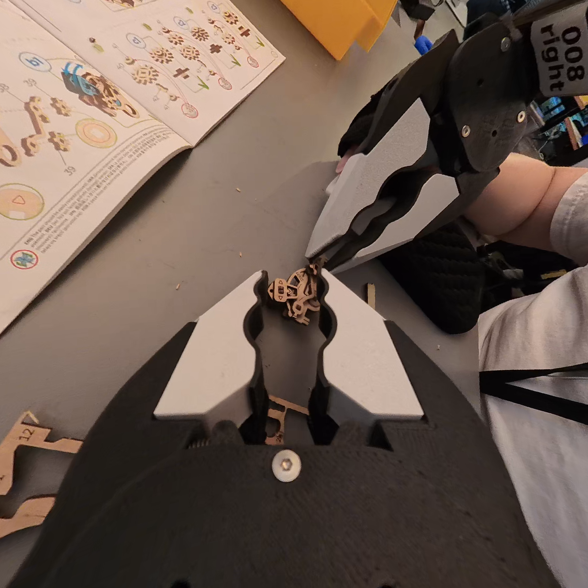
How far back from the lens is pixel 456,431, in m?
0.060
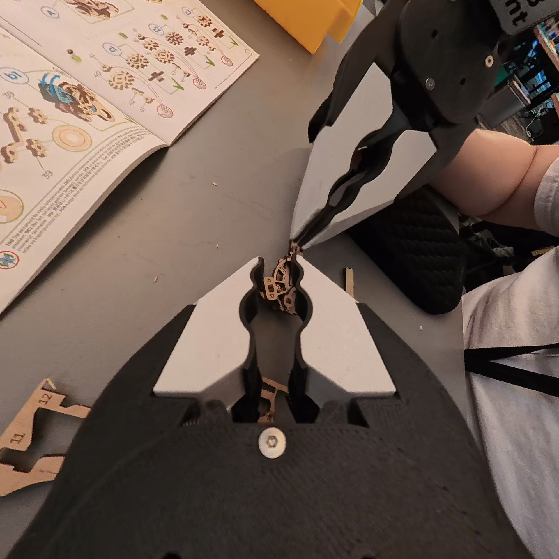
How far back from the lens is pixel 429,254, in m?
0.235
